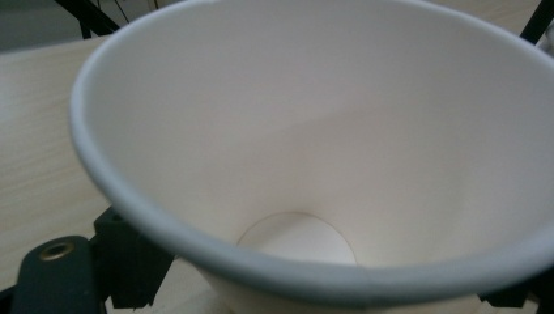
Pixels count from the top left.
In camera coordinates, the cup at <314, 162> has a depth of 118 mm.
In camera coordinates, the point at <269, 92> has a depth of 121 mm.
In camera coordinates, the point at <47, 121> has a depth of 208 mm.
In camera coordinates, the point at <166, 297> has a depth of 129 mm.
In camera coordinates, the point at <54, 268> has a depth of 54 mm.
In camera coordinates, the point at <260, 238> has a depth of 135 mm.
